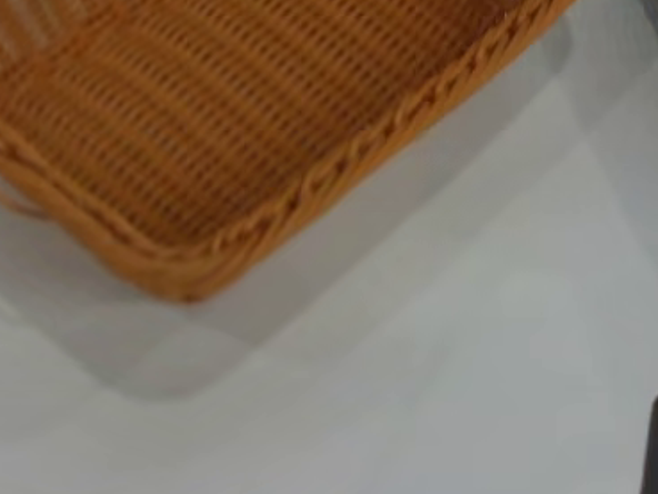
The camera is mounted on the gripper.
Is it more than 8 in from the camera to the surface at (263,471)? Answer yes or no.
yes

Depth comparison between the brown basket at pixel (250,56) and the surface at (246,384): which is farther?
the brown basket at pixel (250,56)

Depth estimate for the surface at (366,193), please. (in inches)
20.3 in

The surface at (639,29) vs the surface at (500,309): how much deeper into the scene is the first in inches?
3.7 in

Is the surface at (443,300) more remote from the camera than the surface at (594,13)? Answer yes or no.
no

